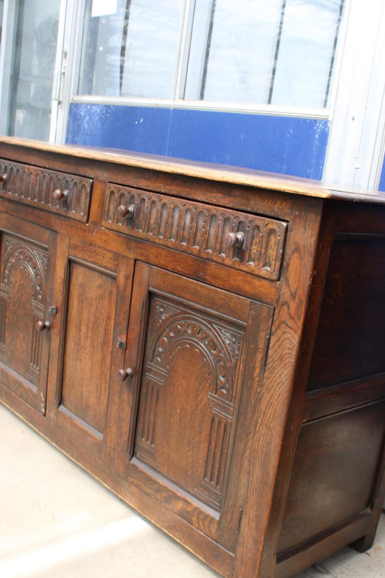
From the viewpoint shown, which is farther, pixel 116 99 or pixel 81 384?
pixel 116 99

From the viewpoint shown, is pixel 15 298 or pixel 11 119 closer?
pixel 15 298

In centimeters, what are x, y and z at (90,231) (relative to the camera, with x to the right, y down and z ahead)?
(-31, -18, 195)

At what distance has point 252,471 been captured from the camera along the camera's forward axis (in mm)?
1474

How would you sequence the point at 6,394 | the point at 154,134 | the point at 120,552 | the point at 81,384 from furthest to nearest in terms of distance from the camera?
the point at 154,134 → the point at 6,394 → the point at 81,384 → the point at 120,552

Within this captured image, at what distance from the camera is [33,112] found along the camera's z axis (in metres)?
4.39

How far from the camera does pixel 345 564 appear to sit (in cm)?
180

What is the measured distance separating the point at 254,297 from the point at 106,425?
0.74 meters

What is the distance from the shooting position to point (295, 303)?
1366 millimetres

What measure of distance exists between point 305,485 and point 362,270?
55cm

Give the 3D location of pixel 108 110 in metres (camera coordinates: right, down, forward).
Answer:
(-0.45, -0.94, 3.38)

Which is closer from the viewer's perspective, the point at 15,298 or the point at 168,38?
the point at 15,298

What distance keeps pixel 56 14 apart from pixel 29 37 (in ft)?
1.16

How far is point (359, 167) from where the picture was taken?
2124 millimetres

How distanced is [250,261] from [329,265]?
7.3 inches

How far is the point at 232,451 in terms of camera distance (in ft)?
5.05

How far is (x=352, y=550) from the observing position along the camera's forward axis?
6.16ft

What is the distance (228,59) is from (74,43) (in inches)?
48.1

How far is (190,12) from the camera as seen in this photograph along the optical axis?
3016 millimetres

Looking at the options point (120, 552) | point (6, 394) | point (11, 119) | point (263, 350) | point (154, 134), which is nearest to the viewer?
point (263, 350)

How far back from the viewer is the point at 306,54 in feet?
8.41

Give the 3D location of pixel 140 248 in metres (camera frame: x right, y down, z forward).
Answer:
(-0.15, -0.11, 1.77)

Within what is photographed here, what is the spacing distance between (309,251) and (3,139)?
1.40 metres
